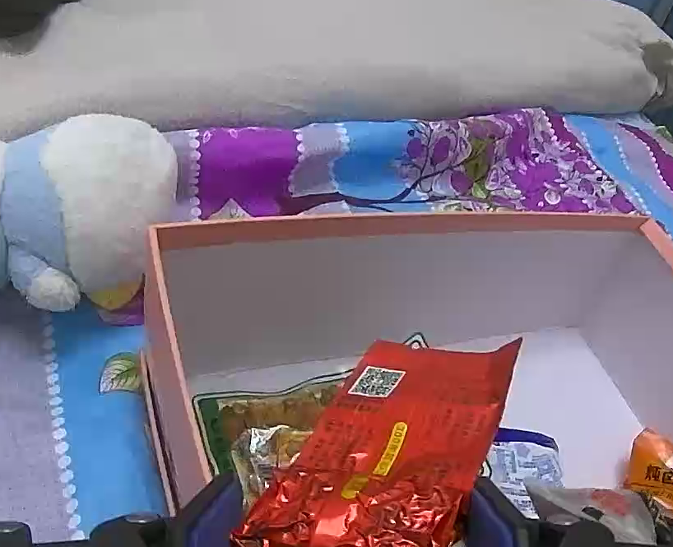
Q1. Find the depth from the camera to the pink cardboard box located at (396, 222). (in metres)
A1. About 0.317 m.

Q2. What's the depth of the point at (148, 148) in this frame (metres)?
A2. About 0.338 m.

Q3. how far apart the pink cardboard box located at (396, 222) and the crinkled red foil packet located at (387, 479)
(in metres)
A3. About 0.192 m.

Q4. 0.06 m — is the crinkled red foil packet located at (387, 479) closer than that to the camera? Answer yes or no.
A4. No.

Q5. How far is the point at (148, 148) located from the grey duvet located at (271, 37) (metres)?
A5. About 0.283 m.

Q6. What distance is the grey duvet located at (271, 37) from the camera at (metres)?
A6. About 0.569 m.

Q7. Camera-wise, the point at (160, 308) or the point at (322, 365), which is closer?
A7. The point at (160, 308).

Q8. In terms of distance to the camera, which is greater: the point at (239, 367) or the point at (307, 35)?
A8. The point at (307, 35).

